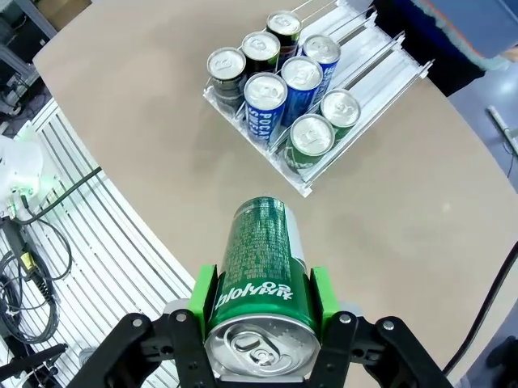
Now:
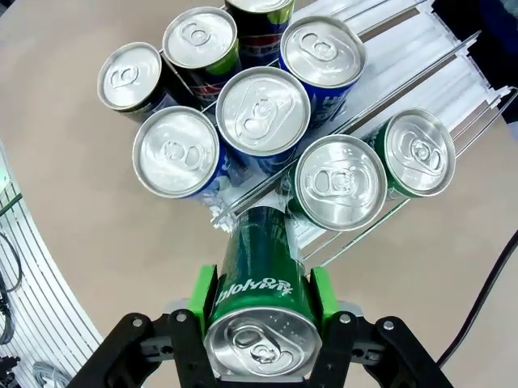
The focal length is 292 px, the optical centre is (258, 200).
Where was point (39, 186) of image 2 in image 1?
[119, 158]
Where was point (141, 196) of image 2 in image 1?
[210, 151]
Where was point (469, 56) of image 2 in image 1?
[402, 49]
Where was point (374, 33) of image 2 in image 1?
[343, 42]
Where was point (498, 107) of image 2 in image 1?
[427, 76]
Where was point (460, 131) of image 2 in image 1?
[400, 94]
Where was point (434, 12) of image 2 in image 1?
[376, 25]
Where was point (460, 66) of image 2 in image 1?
[397, 56]
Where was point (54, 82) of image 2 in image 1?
[125, 86]
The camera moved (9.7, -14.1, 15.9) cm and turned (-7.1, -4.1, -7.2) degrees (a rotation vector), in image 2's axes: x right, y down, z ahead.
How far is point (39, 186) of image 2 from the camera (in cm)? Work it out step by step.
Match in image 1: (119, 158)
Lens distortion: too large to triangulate
Depth by eye ≈ 31.2 cm
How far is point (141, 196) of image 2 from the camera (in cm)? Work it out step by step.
Match in image 1: (210, 151)
Lens distortion: too large to triangulate
Depth by eye ≈ 30.4 cm
